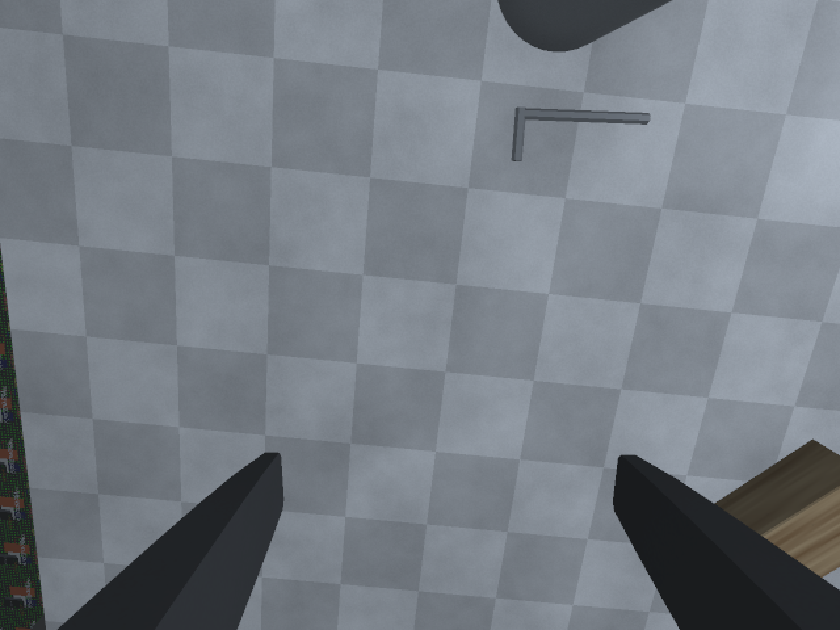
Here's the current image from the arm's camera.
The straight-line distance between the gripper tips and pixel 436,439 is 13.4 centimetres.
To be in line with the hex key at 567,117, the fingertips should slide 6.3 centimetres right.
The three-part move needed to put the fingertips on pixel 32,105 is 19.6 centimetres left, 12.5 centimetres up and 12.3 centimetres forward.
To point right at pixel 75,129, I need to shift 17.7 centimetres left and 11.4 centimetres up.
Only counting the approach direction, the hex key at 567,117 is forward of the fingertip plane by 11.5 centimetres.
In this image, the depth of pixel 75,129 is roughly 22.3 centimetres.
